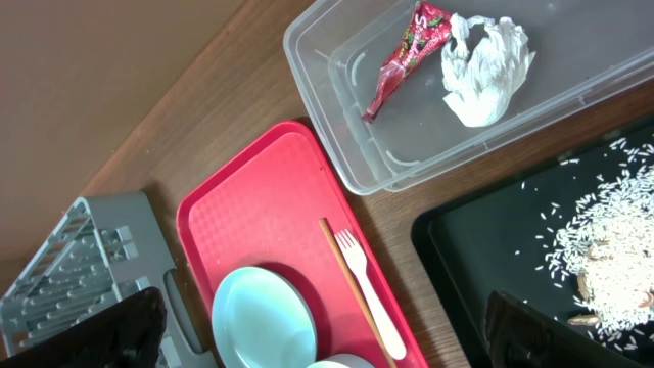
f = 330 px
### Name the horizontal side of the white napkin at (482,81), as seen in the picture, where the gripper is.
Left

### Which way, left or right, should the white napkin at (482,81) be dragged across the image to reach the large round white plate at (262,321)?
Left

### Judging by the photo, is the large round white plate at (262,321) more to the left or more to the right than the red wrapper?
Left

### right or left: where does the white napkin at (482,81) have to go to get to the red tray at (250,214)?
Left

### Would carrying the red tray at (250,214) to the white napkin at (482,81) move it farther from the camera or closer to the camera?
Closer

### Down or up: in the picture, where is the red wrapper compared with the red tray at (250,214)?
Up

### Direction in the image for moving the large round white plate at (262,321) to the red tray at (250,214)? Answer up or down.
Up

